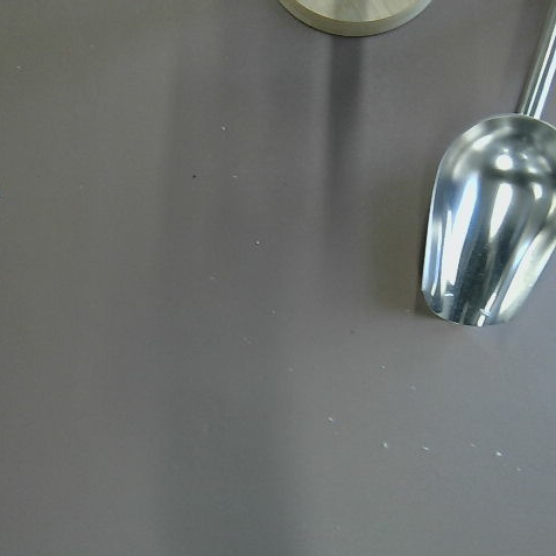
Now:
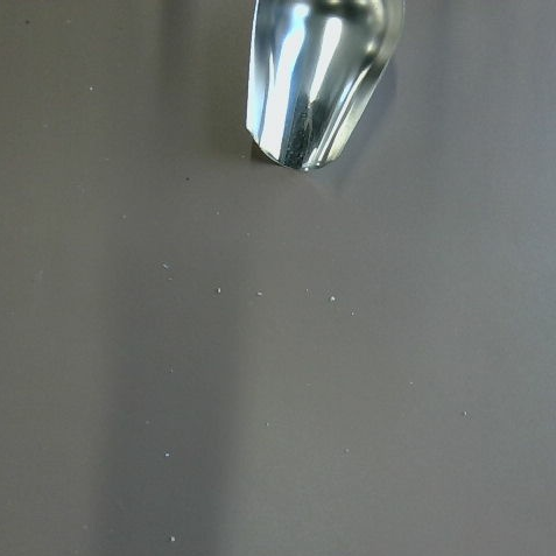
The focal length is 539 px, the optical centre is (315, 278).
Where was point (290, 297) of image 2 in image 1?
[457, 452]
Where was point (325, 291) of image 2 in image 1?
[491, 446]
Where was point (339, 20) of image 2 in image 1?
[509, 186]
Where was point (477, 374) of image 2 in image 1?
out of view
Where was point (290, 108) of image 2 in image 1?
[462, 269]
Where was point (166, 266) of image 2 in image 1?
[332, 419]
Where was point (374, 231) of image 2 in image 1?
[539, 386]
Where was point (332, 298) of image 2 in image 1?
[498, 454]
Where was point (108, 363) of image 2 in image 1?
[275, 518]
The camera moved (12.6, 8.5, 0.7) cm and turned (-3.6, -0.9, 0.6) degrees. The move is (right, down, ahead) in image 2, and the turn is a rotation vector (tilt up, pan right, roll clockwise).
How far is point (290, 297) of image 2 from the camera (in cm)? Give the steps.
Same point in image 1: (457, 452)
Lens distortion: small
Without the rotation = (457, 452) rotated by (3.6, 0.9, -0.6) degrees = (465, 414)
Parallax in x = 465 - 290 = 175 px
Pixels from centre = 465 - 315 = 150 px
Depth = (focal length · move right - pixels from centre · move ahead) / parallax = (539 · 12.6 - 150 · 0.7) / 175 = (6791.4 - 105) / 175 = 6686.4 / 175 = 38.2 cm
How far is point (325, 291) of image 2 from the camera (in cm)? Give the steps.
Same point in image 1: (491, 446)
Lens distortion: small
Without the rotation = (491, 446) rotated by (3.6, 0.9, -0.6) degrees = (499, 408)
Parallax in x = 499 - 325 = 174 px
Pixels from centre = 499 - 315 = 184 px
Depth = (focal length · move right - pixels from centre · move ahead) / parallax = (539 · 12.6 - 184 · 0.7) / 174 = (6791.4 - 128.8) / 174 = 6662.6 / 174 = 38.3 cm
